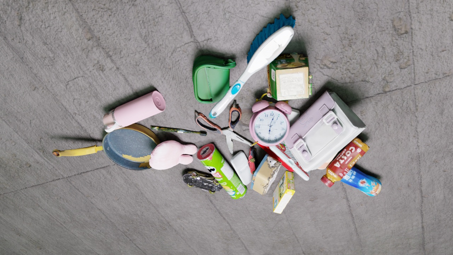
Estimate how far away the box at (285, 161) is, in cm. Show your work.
Endpoints: (261, 145), (305, 180)
Real size: about 18.2 cm
Size in the image = sqrt((305 - 261)^2 + (180 - 145)^2) = 56 px
Focal length: about 320 px
Distance from the camera = focal length * real size / size in the image = 320 * 18.2 / 56 = 104.0 cm
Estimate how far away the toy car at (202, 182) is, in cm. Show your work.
Endpoints: (182, 175), (222, 187)
Real size: about 15.2 cm
Size in the image = sqrt((222 - 182)^2 + (187 - 175)^2) = 42 px
Distance from the camera = focal length * real size / size in the image = 320 * 15.2 / 42 = 115.8 cm
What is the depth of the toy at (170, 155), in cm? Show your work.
Endpoints: (149, 159), (197, 149)
Real size: about 16.6 cm
Size in the image = sqrt((197 - 149)^2 + (159 - 149)^2) = 49 px
Distance from the camera = focal length * real size / size in the image = 320 * 16.6 / 49 = 108.4 cm
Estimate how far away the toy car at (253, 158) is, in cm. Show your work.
Endpoints: (251, 146), (253, 174)
Real size: about 9.3 cm
Size in the image = sqrt((253 - 251)^2 + (174 - 146)^2) = 28 px
Distance from the camera = focal length * real size / size in the image = 320 * 9.3 / 28 = 106.3 cm
